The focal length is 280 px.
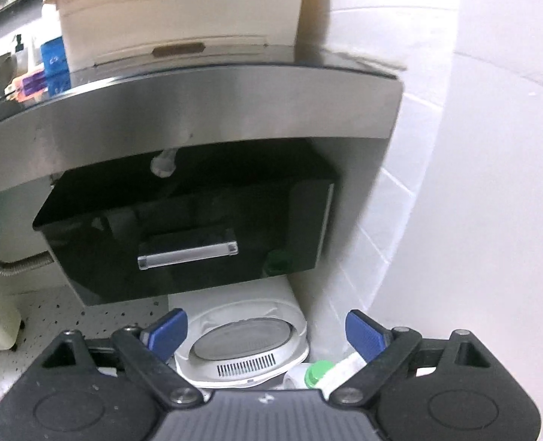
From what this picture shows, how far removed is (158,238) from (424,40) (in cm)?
42.2

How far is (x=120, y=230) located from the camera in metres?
0.359

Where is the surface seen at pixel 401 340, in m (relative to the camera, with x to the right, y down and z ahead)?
(0.045, 0.040, 0.082)

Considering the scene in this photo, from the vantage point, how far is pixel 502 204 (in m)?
0.179

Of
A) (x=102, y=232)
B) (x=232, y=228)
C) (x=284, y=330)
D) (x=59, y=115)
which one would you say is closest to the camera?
(x=59, y=115)

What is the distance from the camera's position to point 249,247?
455mm

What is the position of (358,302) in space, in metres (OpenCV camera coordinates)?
(0.147, 0.135, 0.444)

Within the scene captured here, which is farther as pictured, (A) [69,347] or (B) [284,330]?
(B) [284,330]

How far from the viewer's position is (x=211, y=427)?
4.3 cm

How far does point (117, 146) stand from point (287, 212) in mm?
275

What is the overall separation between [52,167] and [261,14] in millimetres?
434

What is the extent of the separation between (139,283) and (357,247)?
1.181 feet

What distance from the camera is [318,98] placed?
0.842ft

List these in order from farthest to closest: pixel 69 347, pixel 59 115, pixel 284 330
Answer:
pixel 284 330
pixel 59 115
pixel 69 347

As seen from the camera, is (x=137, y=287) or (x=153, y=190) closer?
(x=153, y=190)

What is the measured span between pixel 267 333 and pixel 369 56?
1.895 ft

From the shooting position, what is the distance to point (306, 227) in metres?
0.468

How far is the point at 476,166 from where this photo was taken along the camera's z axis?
202 millimetres

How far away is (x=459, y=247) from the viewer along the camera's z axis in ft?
0.769

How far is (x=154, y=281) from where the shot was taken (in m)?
0.431

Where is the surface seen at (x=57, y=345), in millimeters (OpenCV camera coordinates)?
(-71, 40, 67)

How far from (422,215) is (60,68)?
578 mm

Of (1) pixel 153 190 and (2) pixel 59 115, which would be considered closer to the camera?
(2) pixel 59 115
